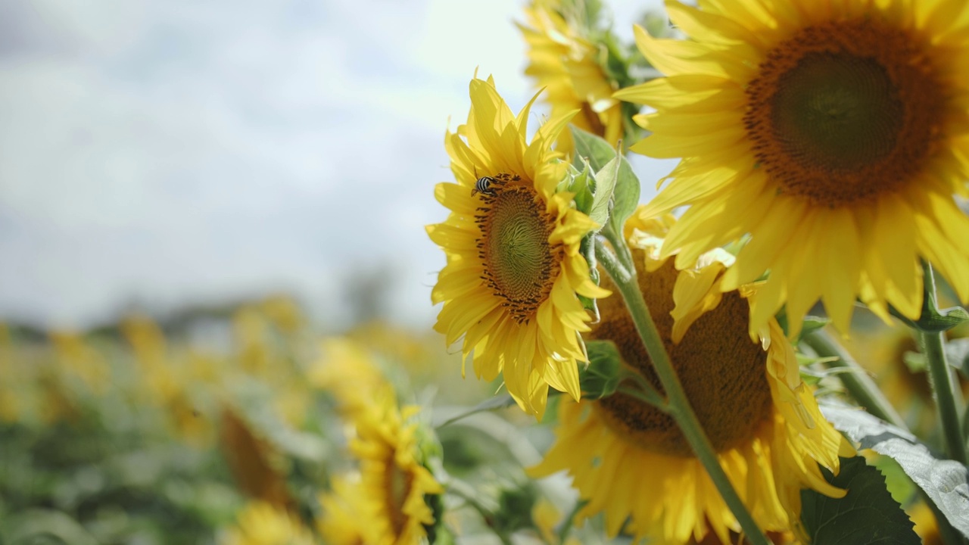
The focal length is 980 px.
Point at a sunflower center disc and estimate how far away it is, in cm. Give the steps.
Position in the image: (843, 111)
Edge pixels: (754, 148), (933, 75)
Span in the image = sqrt((933 - 754)^2 + (148 - 75)^2) = 193 px
Real span ≈ 9.0 cm
Distance = focal length * real span / span in the image = 980 * 9.0 / 193 = 45.7 cm
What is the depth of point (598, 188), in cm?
48.3
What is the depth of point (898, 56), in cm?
43.6
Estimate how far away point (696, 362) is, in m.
0.541
